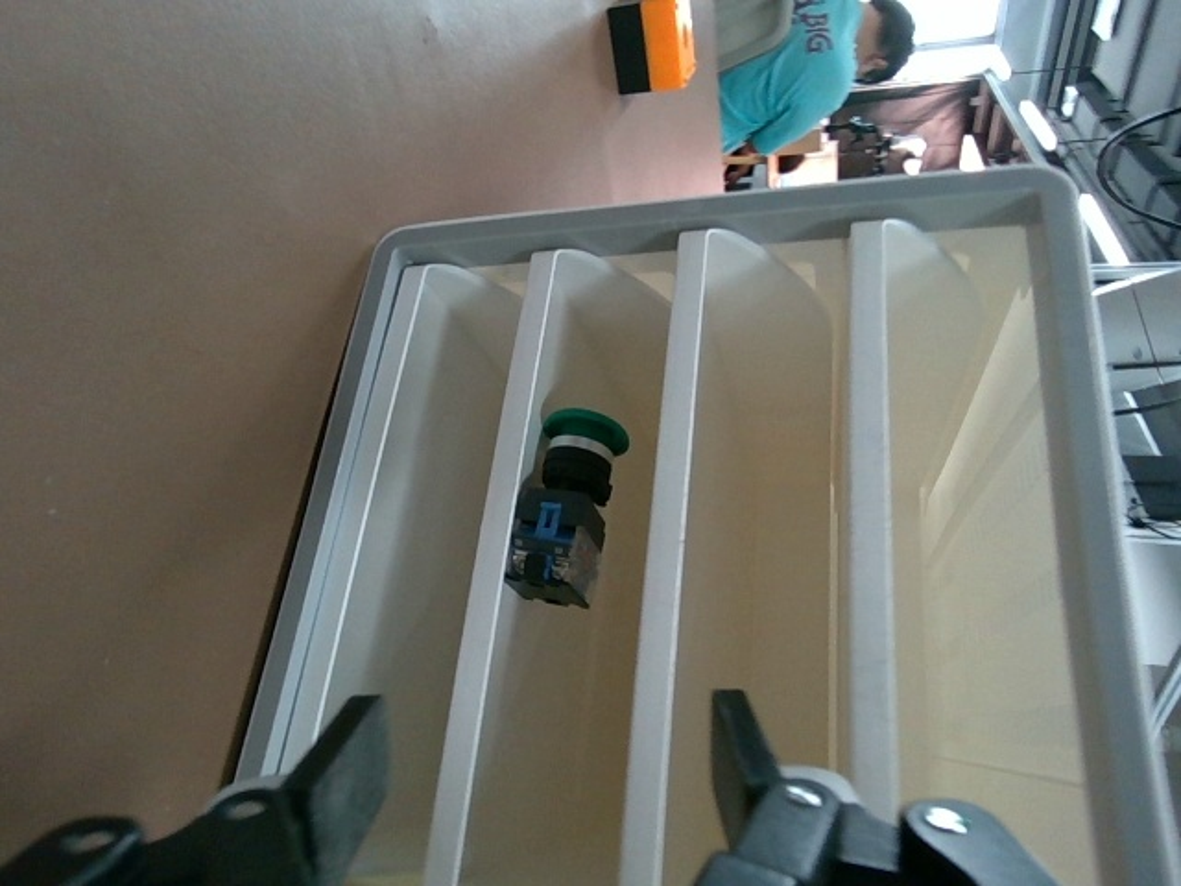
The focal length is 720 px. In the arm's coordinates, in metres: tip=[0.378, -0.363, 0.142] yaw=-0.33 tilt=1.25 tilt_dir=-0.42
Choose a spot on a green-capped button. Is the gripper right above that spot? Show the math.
Green-capped button: pixel (565, 506)
Where the gripper would land: (90, 642)
Gap right in the picture ≈ 0.115 m
Gap up in the picture ≈ 0.020 m
Picture right, in the arm's axes = (cos(yaw), sin(yaw)) = (cos(-0.33), sin(-0.33)) = (0.946, -0.324)
Picture up, in the arm's axes = (-sin(yaw), cos(yaw)) = (0.324, 0.946)
Move = gap right * picture right + gap up * picture up = 0.115 * (0.946, -0.324) + 0.020 * (0.324, 0.946) = (0.115, -0.018) m
Target = tip + move = (0.378, -0.363) + (0.115, -0.018) = (0.493, -0.381) m
Distance to move = sqrt(0.115^2 + (-0.018)^2) = 0.116 m
Lined up (within 0.02 m)? 0.116 >= 0.02, so no
